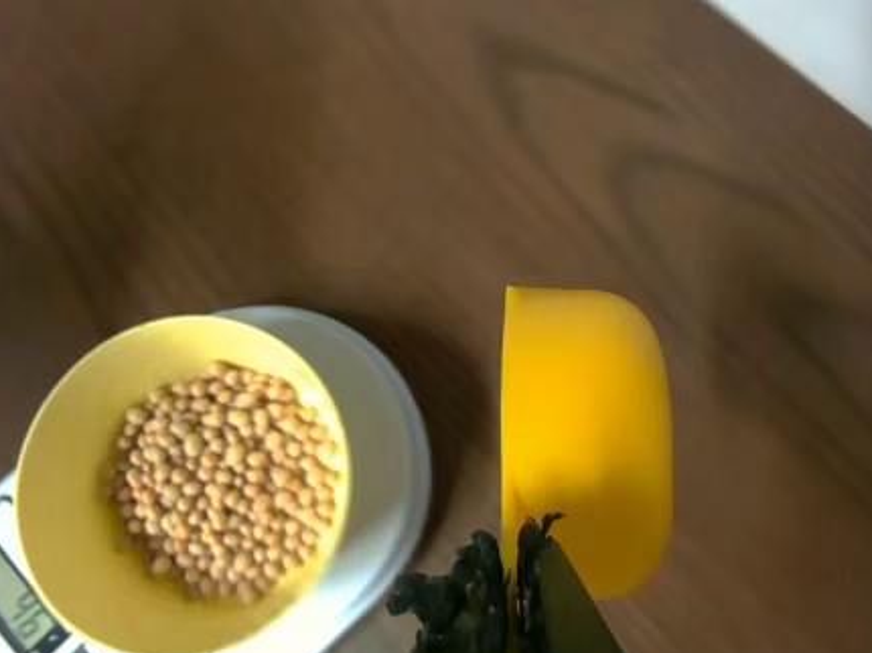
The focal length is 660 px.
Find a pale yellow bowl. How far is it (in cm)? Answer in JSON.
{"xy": [128, 611], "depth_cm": 23.8}
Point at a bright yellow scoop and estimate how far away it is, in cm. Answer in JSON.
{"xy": [585, 376], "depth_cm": 12.1}
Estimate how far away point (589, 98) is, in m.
0.347
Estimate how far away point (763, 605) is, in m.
0.299
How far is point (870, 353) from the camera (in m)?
0.320
